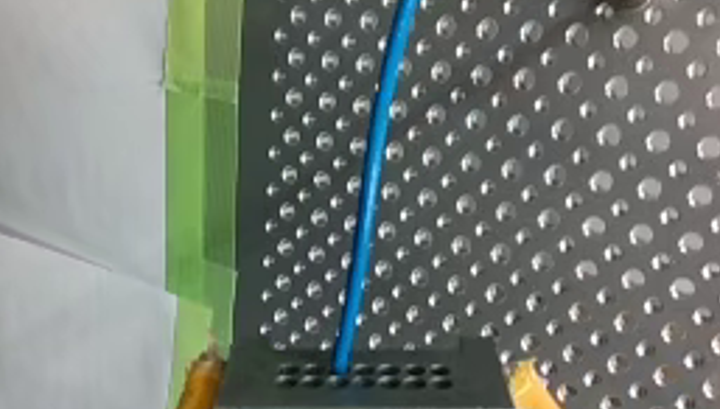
Query: In terms of distance to the camera, which is greater: pixel column 586, row 133 or pixel column 37, row 393?
Result: pixel column 37, row 393
Query: Pixel column 600, row 292 or pixel column 23, row 200: which one is nearer the camera?
Result: pixel column 600, row 292
Query: I need to know: is pixel column 603, row 401 over 26 centimetres from the camera?
Result: yes
Query: is pixel column 575, row 236 closer than 20 centimetres to the camera
Result: no
Query: From the camera, how far is pixel column 707, row 245?
Result: 35.2 centimetres
